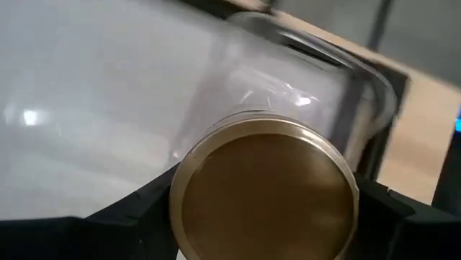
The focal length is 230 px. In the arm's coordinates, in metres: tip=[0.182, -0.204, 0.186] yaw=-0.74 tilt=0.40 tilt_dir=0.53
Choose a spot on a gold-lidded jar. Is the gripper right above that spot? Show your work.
Gold-lidded jar: pixel (264, 191)
Where the gripper would land: (255, 170)
Gap right in the picture ≈ -0.004 m
Gap up in the picture ≈ -0.002 m
Picture right, in the arm's axes = (cos(yaw), sin(yaw)) = (cos(-0.74), sin(-0.74)) = (0.738, -0.674)
Picture up, in the arm's axes = (-sin(yaw), cos(yaw)) = (0.674, 0.738)
Move = gap right × picture right + gap up × picture up = -0.004 × (0.738, -0.674) + (-0.002) × (0.674, 0.738) = (-0.004, 0.001) m
Target = tip + move = (0.182, -0.204) + (-0.004, 0.001) = (0.178, -0.203) m
Distance to move = √((-0.004)² + 0.001²) = 0.004 m
Lined up (within 0.02 m)? 0.004 < 0.02, so yes
